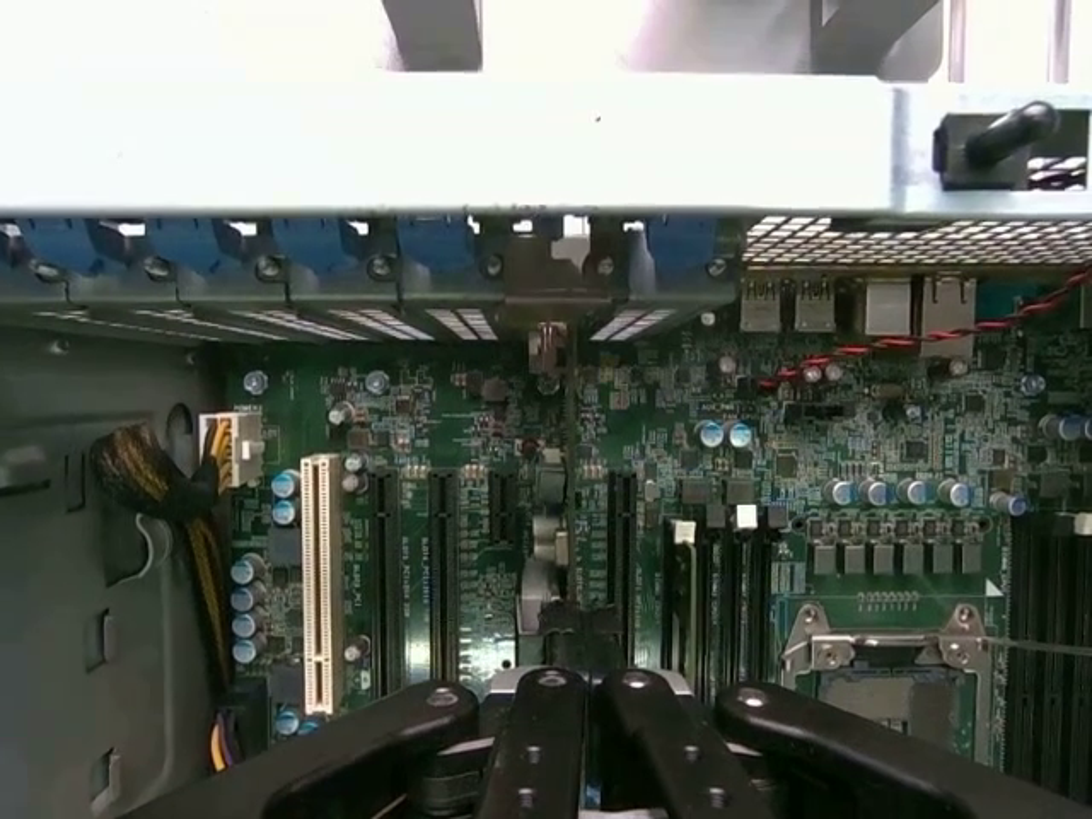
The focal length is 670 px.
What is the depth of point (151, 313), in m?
0.139
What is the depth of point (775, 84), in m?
0.081
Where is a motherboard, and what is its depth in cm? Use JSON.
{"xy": [802, 533], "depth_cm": 23.4}
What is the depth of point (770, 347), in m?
0.231
